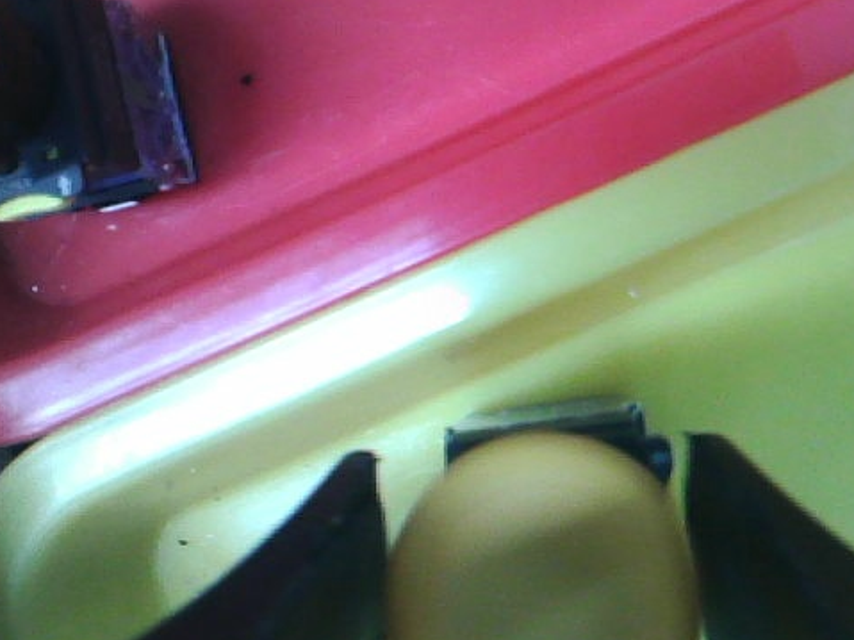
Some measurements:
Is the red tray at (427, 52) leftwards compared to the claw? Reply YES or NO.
YES.
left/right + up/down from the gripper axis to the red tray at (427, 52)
2.4cm to the left, then 4.9cm up.
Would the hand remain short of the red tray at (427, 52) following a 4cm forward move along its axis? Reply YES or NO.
YES.
